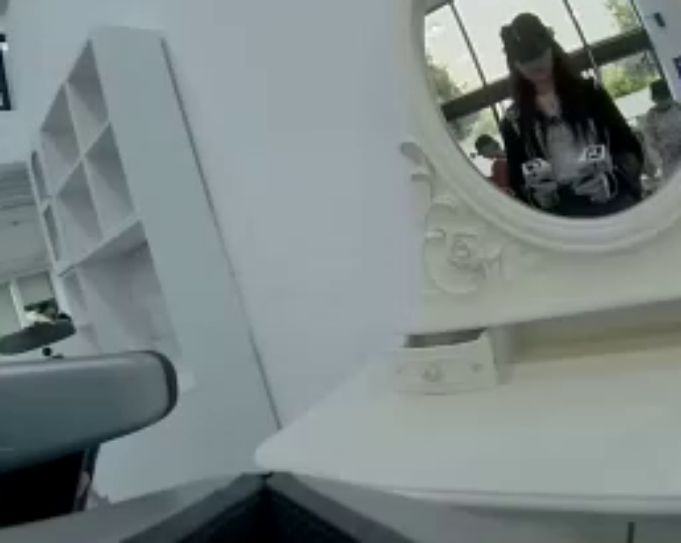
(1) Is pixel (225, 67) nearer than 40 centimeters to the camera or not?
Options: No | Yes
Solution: No
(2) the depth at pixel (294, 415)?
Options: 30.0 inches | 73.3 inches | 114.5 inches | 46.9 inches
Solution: 46.9 inches
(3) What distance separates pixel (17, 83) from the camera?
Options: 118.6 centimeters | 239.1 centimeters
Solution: 239.1 centimeters
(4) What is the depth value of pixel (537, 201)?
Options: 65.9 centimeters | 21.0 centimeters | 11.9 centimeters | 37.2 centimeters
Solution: 65.9 centimeters
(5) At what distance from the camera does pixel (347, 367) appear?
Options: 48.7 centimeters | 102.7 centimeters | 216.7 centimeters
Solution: 102.7 centimeters
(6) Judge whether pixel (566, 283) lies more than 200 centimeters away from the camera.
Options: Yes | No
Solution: No
